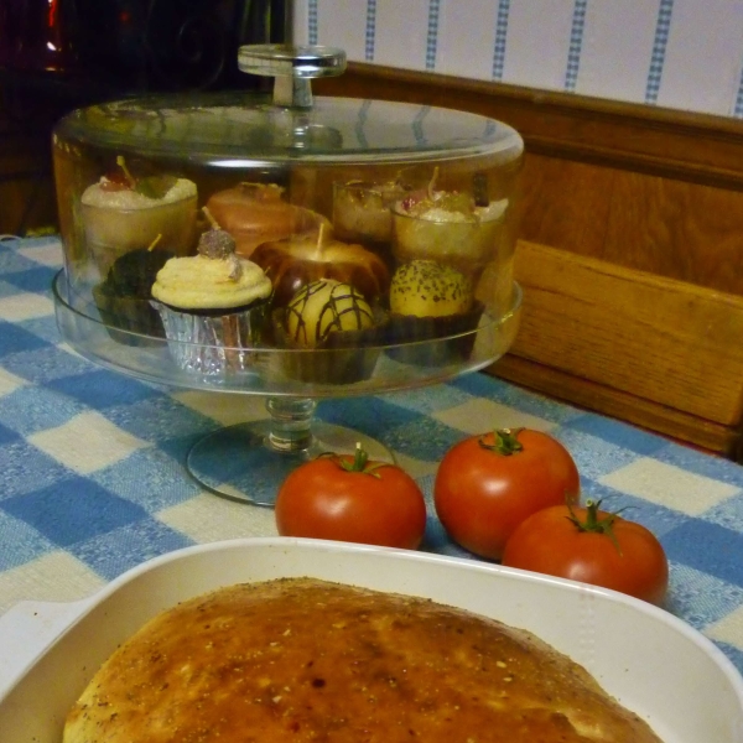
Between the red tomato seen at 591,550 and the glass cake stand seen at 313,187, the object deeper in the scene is the glass cake stand.
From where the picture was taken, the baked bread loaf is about 54.8 cm away.
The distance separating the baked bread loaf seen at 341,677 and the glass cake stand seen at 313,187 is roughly 32.0 cm.
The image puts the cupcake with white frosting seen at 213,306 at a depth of 74.8 cm.
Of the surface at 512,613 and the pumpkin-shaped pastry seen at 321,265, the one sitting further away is the pumpkin-shaped pastry seen at 321,265.
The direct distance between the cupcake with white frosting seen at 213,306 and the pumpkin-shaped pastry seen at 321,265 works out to 6.7 cm.
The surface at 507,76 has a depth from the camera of 103.1 cm.
